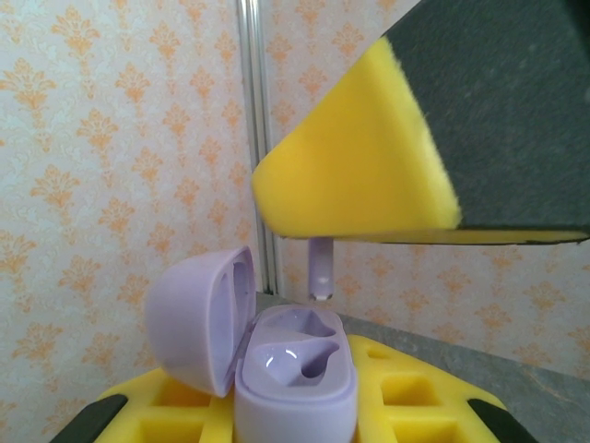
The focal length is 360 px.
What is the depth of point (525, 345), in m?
0.642
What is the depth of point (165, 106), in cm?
58.3
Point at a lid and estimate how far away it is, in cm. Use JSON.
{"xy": [198, 318], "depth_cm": 5.3}
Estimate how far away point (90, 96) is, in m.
0.479
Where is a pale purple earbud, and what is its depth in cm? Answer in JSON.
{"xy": [320, 268], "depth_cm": 8.4}
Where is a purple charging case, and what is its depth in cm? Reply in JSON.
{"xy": [295, 378], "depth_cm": 6.8}
